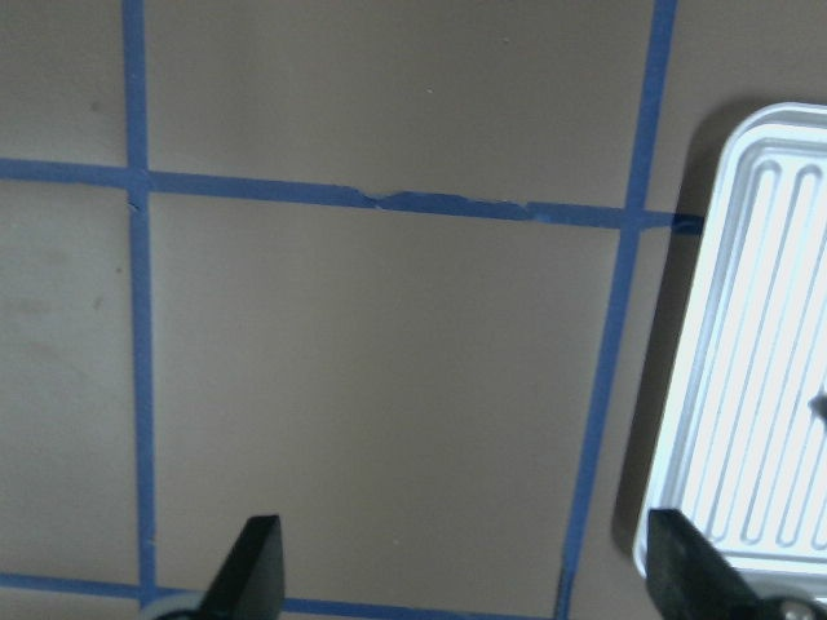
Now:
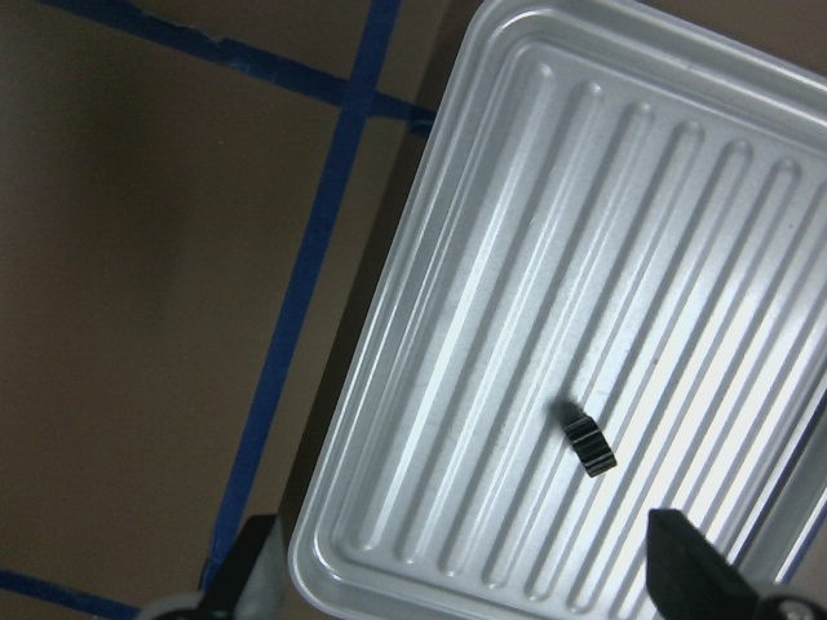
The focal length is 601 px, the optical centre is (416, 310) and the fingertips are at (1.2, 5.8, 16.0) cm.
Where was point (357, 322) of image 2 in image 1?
[659, 381]
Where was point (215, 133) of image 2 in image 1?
[529, 270]
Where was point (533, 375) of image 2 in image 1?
[795, 384]
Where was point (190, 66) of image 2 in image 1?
[506, 228]
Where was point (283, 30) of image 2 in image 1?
[570, 185]
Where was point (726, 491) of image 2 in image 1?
out of view
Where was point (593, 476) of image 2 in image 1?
out of view
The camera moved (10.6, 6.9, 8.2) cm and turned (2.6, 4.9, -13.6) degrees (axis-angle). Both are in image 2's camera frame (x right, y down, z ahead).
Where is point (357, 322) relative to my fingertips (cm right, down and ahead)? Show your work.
Match in image 1: (659, 381)
Lens distortion: small
Without the rotation = (659, 381) rotated by (-2.6, -4.9, 13.6) degrees = (577, 454)
Parallax in x = 577 - 357 = 220 px
Pixels from centre = 577 - 416 = 161 px
Depth = (focal length × move right - pixels from centre × move ahead) / parallax = (601 × 10.6 - 161 × 8.2) / 220 = (6370.6 - 1320.2) / 220 = 5050.4 / 220 = 23.0 cm
Right of the camera = (x - centre x) × depth / focal length = (357 - 416) × 23.0 / 601 = -2.3 cm
Down from the camera = (y - centre y) × depth / focal length = (322 - 310) × 23.0 / 601 = 0.5 cm
Offset = (right, down, depth) - fingertips = (-2.3, 0.5, 23.0) - (1.2, 5.8, 16.0) = (-3.5, -5.3, 7.0) cm
Between the fingers? no
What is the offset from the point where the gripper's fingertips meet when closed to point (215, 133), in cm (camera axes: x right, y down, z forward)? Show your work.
Match in image 1: (529, 270)
Lens distortion: small
Without the rotation = (529, 270) rotated by (-2.6, -4.9, 13.6) degrees = (480, 319)
Parallax in x = 480 - 215 = 265 px
Pixels from centre = 480 - 416 = 64 px
Depth = (focal length × move right - pixels from centre × move ahead) / parallax = (601 × 10.6 - 64 × 8.2) / 265 = (6370.6 - 524.8) / 265 = 5845.8 / 265 = 22.1 cm
Right of the camera = (x - centre x) × depth / focal length = (215 - 416) × 22.1 / 601 = -7.4 cm
Down from the camera = (y - centre y) × depth / focal length = (133 - 310) × 22.1 / 601 = -6.5 cm
Offset = (right, down, depth) - fingertips = (-7.4, -6.5, 22.1) - (1.2, 5.8, 16.0) = (-8.6, -12.3, 6.1) cm
Between the fingers? no
